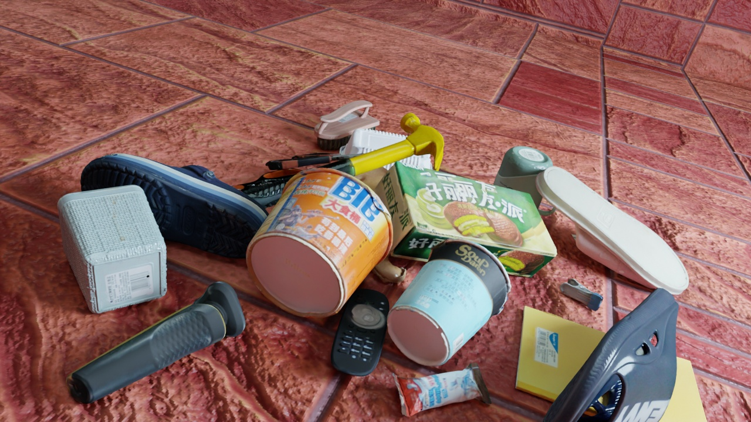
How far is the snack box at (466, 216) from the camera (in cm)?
72.5
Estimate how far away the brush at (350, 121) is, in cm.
101.8
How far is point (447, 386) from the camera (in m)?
0.531
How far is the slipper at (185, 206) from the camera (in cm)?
68.0
